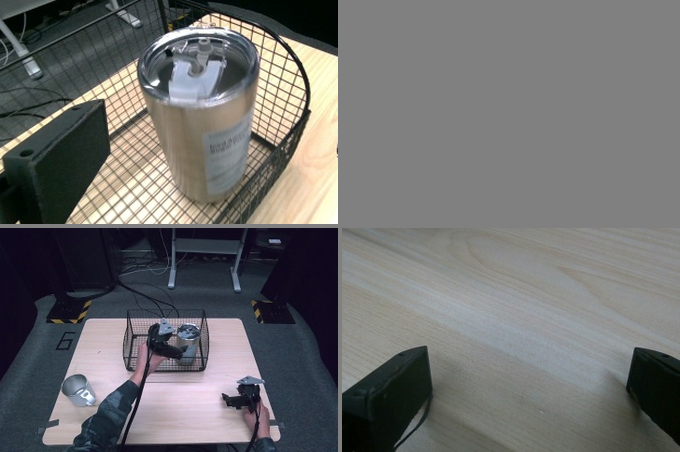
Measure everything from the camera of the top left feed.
**Question:** So how far away from us is the tumbler located at x=202, y=116 in this picture? Round it.
**Answer:** The camera is 15 centimetres from the tumbler located at x=202, y=116.

**Question:** How wide does the tumbler located at x=202, y=116 measure? Round it.
**Answer:** Around 7 centimetres across.

